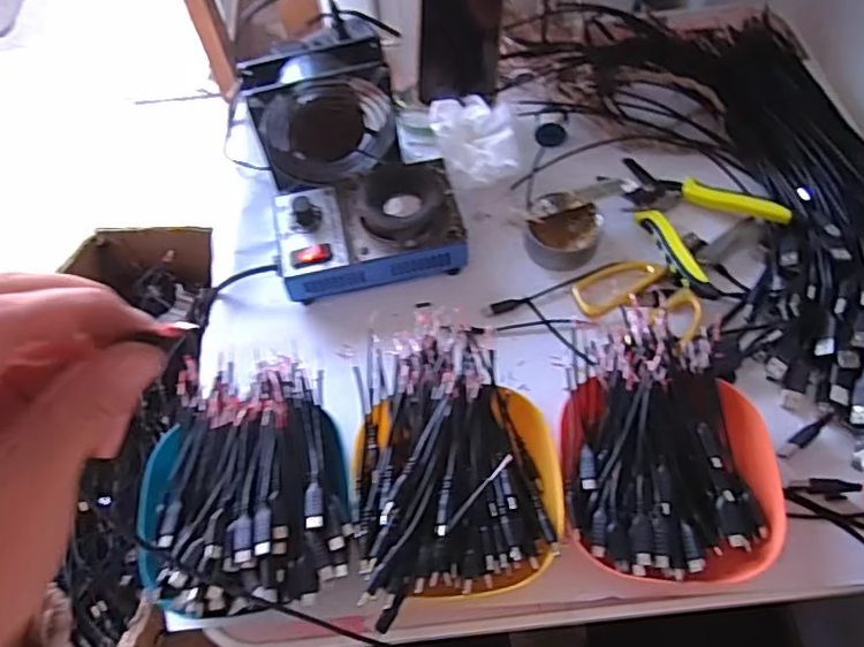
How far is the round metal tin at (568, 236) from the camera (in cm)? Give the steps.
Opposite edges: (563, 192), (563, 272)
Physical size across the line of sight ≈ 6.7 cm
Size in the image = 272 − 192 = 80 px
Focal length ≈ 670 px
Distance = focal length × physical size ÷ size in the image = 670 × 6.7 ÷ 80 = 56.1 cm
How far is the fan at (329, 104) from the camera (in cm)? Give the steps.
Opposite edges: (249, 119), (392, 89)
Physical size across the line of sight ≈ 12.6 cm
Size in the image = √((392 − 249)² + (119 − 89)²) = 146 px
Distance = focal length × physical size ÷ size in the image = 670 × 12.6 ÷ 146 = 57.8 cm
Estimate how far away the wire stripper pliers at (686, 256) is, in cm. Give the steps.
Opposite edges: (624, 164), (793, 214)
Physical size across the line of sight ≈ 14.8 cm
Size in the image = √((793 − 624)² + (214 − 164)²) = 176 px
Distance = focal length × physical size ÷ size in the image = 670 × 14.8 ÷ 176 = 56.3 cm
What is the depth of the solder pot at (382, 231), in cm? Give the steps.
Opposite edges: (278, 251), (461, 214)
Physical size across the line of sight ≈ 15.4 cm
Size in the image = √((461 − 278)² + (251 − 214)²) = 187 px
Distance = focal length × physical size ÷ size in the image = 670 × 15.4 ÷ 187 = 55.2 cm
